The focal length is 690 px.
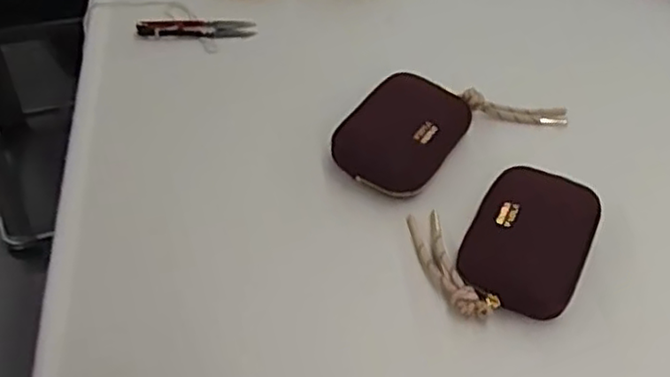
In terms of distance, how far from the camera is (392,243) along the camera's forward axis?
543mm

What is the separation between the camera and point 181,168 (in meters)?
0.63

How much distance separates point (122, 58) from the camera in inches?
25.33

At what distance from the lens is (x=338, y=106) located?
2.099 feet

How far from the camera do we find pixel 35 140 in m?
1.71

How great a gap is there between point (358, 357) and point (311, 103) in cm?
23.2

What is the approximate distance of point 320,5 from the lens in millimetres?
689

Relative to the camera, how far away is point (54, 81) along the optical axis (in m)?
1.58

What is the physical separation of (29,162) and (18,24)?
0.68m

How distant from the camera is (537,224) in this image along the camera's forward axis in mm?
492

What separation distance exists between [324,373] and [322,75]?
265mm

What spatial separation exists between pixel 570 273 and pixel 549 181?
80mm

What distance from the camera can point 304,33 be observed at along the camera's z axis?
670 mm

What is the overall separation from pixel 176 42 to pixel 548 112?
34.6 centimetres

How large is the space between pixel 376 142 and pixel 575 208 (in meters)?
0.16

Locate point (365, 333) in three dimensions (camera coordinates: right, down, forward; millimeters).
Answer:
(26, 110, 543)

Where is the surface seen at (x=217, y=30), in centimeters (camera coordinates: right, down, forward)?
(-10.9, -15.0, 65.6)

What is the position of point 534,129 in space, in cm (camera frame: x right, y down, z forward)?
(17.4, -5.1, 57.9)
